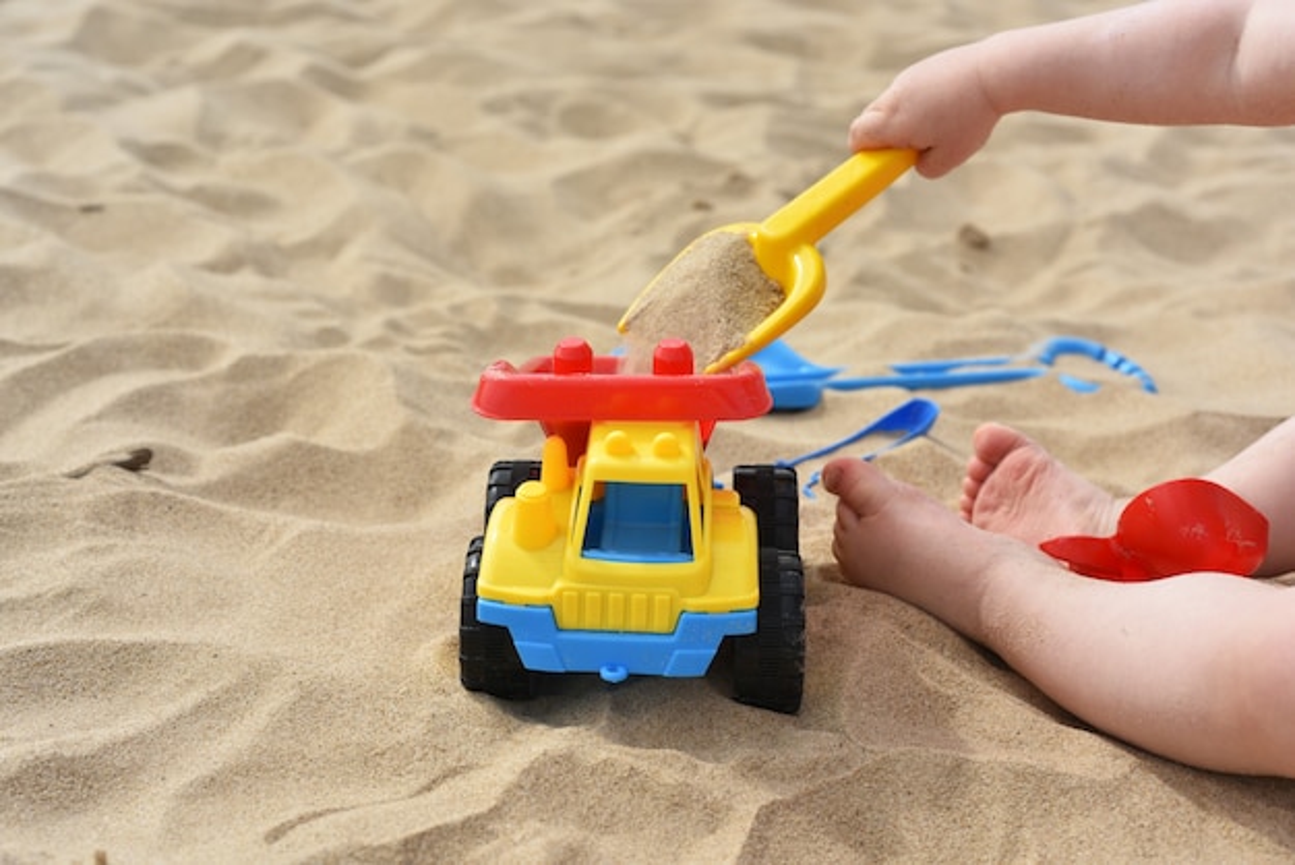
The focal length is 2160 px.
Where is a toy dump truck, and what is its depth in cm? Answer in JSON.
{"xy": [634, 534], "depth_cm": 91.5}
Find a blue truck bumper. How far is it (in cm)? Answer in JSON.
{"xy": [615, 644], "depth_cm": 88.6}
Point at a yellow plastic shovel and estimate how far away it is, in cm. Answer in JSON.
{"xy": [801, 241], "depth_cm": 102.8}
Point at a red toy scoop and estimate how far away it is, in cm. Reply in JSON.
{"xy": [1171, 537], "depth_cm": 98.7}
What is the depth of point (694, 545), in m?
0.885
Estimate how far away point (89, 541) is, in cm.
101.8
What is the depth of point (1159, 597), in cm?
91.4
